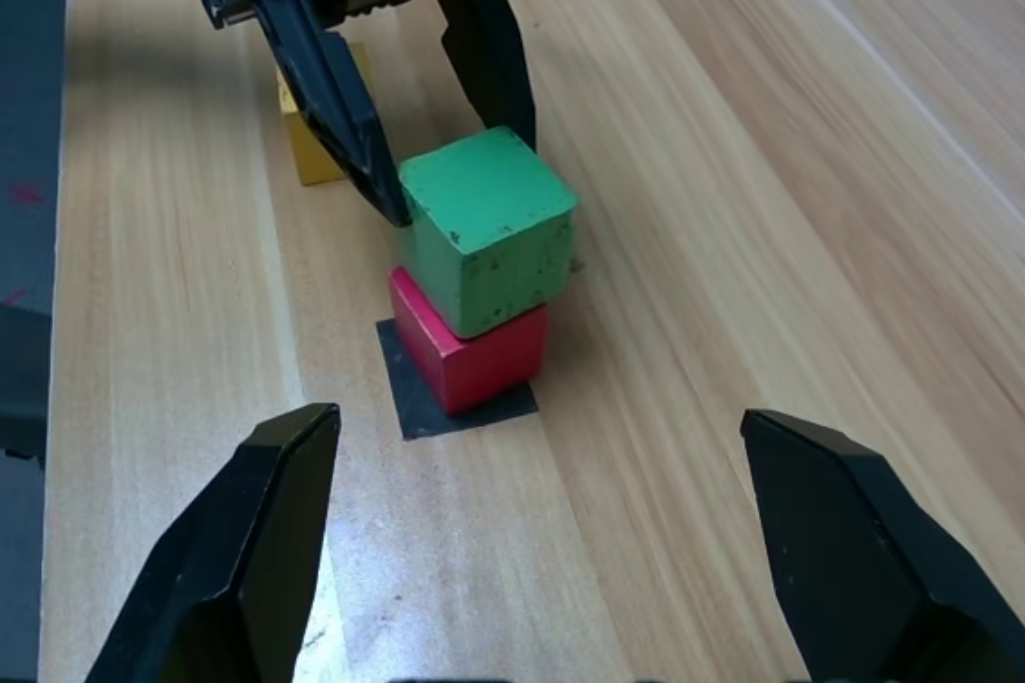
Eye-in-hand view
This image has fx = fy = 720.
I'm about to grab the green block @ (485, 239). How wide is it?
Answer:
That'd be about 5.8 centimeters.
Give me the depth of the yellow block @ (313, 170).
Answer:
31.5 centimeters, roughly.
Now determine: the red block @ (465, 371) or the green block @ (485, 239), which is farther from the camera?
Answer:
Probably the red block.
